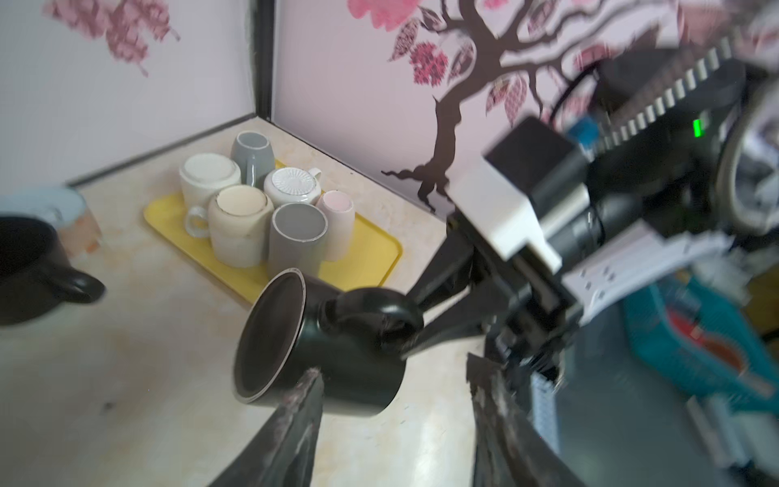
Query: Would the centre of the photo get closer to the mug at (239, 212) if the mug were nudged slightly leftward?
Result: no
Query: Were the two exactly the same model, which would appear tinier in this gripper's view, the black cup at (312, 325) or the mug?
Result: the mug
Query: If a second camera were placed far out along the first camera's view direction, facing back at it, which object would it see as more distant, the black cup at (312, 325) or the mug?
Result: the black cup
